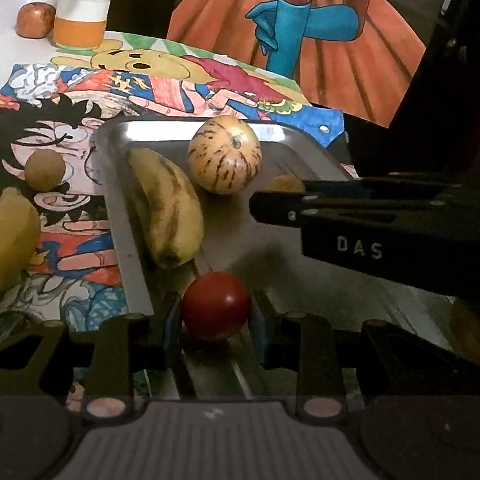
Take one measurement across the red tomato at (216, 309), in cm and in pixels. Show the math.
True size ~ 3.0 cm
Endpoints: (216, 271), (216, 341)
Size in the image = 341 - 271 = 70 px
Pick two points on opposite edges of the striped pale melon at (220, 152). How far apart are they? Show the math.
True size ~ 4.9 cm
Endpoints: (196, 131), (252, 180)
Size in the image = sqrt((252 - 196)**2 + (180 - 131)**2) = 74 px
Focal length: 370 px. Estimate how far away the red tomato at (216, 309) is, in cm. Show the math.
Depth = focal length * true size / size in the image = 370 * 3.0 / 70 = 15.9 cm
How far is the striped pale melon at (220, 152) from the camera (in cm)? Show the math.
Depth = focal length * true size / size in the image = 370 * 4.9 / 74 = 24.5 cm
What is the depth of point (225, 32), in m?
0.74
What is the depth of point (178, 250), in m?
0.18
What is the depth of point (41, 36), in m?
0.48
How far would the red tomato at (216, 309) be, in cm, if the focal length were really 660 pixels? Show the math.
Depth = focal length * true size / size in the image = 660 * 3.0 / 70 = 28.3 cm
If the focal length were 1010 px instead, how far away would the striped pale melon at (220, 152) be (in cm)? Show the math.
Depth = focal length * true size / size in the image = 1010 * 4.9 / 74 = 66.9 cm
